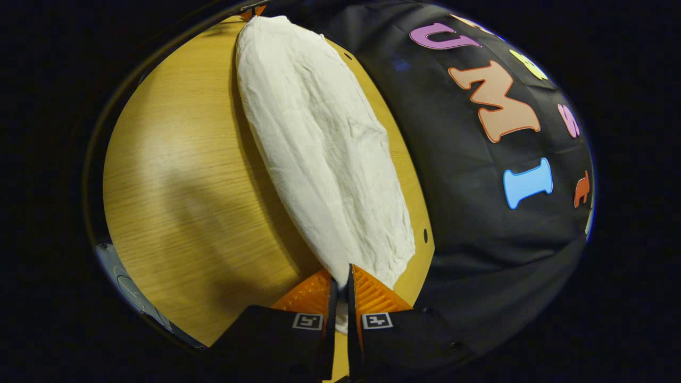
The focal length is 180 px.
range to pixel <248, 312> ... 57 mm
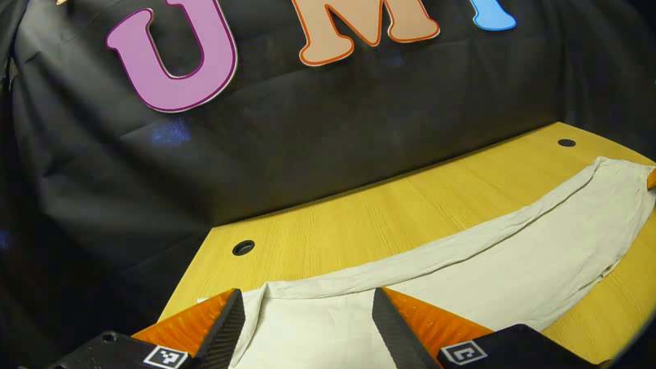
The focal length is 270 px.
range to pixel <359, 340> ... 250 mm
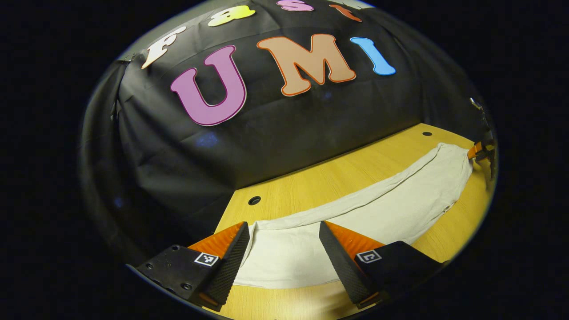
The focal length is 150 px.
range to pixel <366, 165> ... 445 mm
